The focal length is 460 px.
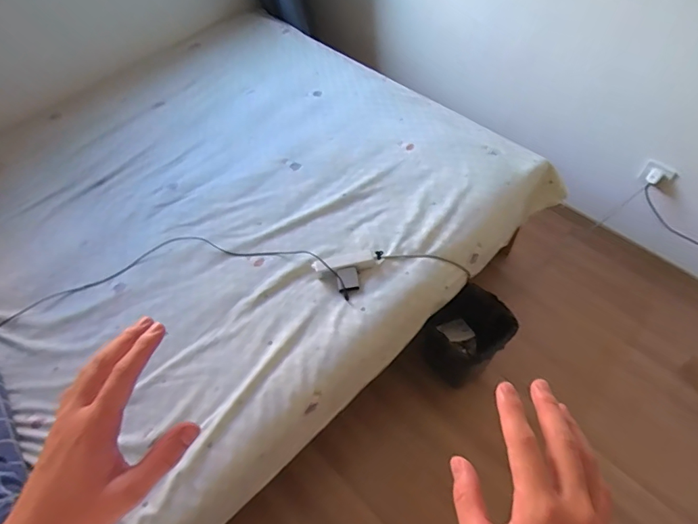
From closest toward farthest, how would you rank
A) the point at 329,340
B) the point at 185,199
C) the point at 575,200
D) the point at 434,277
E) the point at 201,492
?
the point at 201,492, the point at 329,340, the point at 434,277, the point at 185,199, the point at 575,200

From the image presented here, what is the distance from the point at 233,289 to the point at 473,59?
1.393 meters

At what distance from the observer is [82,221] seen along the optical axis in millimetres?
1300

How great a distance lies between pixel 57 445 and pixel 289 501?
1305 millimetres

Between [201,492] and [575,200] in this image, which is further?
[575,200]

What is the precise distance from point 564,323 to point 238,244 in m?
1.200

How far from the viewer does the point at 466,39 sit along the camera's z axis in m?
1.864

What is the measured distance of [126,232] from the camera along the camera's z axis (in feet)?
4.369

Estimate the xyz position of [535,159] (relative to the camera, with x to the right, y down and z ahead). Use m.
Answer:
(0.599, -0.329, 1.469)

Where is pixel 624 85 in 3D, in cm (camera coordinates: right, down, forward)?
(100.5, -64.2, 166.6)

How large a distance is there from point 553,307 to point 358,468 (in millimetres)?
916

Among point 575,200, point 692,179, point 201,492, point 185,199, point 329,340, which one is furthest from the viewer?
point 575,200

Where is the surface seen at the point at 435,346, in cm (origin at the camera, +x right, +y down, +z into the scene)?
(28.5, 28.0, 150.9)

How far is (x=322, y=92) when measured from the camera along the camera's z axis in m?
1.738

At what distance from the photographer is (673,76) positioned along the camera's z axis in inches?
61.44

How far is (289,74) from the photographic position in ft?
6.049

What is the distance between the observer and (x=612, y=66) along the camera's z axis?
1.667 metres

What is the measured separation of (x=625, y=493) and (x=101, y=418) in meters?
1.653

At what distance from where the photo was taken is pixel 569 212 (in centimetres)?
194.2

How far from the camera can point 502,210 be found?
1.298 m

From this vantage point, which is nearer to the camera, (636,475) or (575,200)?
(636,475)

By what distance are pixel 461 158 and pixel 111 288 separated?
1.099 meters
